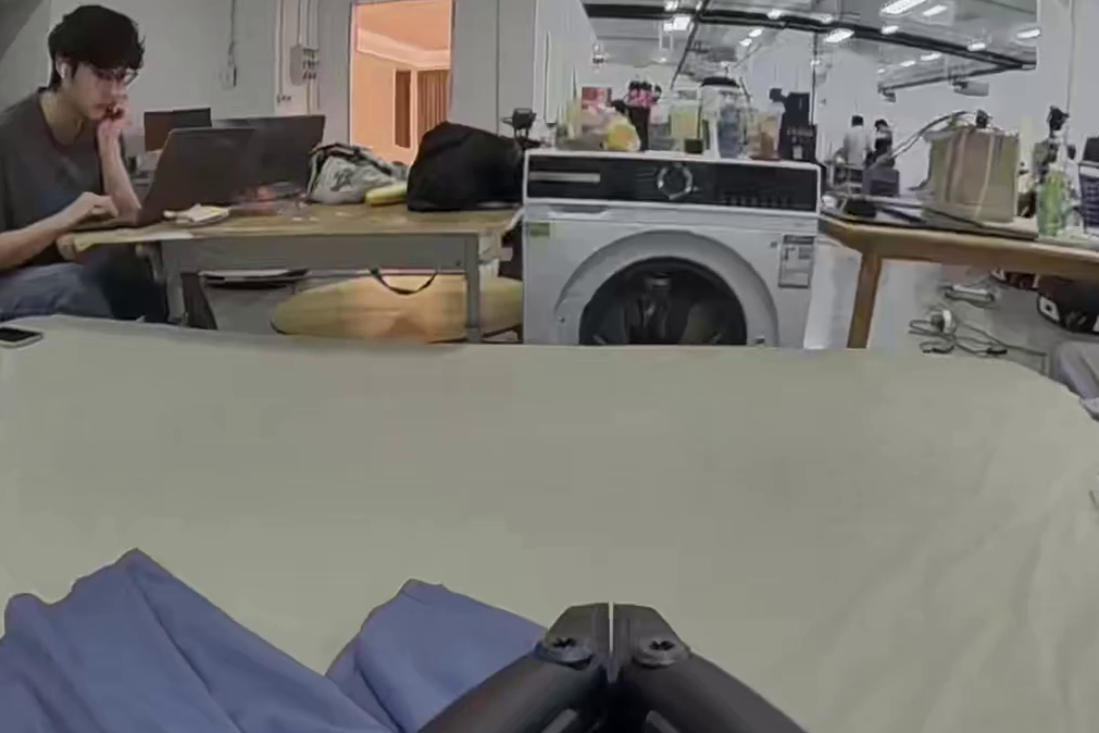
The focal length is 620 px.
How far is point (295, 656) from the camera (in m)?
0.32
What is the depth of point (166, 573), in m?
0.35
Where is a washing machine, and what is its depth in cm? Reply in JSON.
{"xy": [640, 250], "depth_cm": 121.0}
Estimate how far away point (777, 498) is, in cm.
51.5
